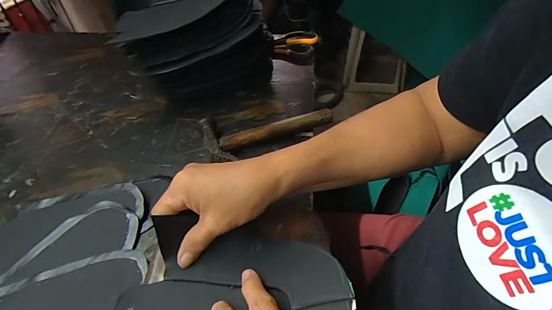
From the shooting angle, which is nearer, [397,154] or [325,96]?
[397,154]

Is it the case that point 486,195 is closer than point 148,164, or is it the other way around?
point 486,195

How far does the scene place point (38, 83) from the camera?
0.58 metres

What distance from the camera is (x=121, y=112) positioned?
1.631ft

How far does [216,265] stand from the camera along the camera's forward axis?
0.928 feet

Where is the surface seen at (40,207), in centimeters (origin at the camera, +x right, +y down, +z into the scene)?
(-27.5, 6.1, 35.7)

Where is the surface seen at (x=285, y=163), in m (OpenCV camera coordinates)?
(0.009, 0.008, 0.274)

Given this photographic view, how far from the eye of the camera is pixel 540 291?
165 mm

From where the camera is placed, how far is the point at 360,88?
1668 millimetres

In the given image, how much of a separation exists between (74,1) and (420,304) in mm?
1798

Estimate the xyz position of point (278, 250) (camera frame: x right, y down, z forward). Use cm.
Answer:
(0.2, 8.7, 27.8)

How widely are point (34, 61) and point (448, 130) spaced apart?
0.78 meters

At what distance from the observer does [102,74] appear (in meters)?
0.58

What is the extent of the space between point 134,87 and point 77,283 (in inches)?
13.92

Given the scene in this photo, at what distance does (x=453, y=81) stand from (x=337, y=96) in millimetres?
1412

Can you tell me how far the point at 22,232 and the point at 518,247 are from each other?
1.471ft

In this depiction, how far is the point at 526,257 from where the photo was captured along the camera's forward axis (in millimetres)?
171

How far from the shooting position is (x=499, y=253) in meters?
0.18

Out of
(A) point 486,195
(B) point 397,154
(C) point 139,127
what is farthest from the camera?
(C) point 139,127

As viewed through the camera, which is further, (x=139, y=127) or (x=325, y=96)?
(x=325, y=96)

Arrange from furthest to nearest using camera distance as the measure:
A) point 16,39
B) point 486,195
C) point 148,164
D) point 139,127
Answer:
point 16,39 → point 139,127 → point 148,164 → point 486,195

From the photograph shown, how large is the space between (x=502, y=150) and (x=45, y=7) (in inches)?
93.78

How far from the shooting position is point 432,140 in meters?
0.31
